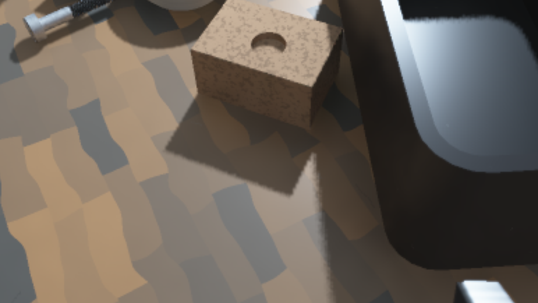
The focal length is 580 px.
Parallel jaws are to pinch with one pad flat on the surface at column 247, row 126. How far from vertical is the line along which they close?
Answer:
About 0 deg
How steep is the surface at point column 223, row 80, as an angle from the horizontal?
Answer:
About 90 deg
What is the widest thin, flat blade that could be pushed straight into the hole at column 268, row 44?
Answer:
About 2.2 cm
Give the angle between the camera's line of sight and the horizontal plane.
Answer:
About 54 deg
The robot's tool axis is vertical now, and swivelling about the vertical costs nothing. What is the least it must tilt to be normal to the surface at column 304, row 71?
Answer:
About 0 deg
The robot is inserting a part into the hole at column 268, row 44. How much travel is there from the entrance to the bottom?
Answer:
About 0.6 cm
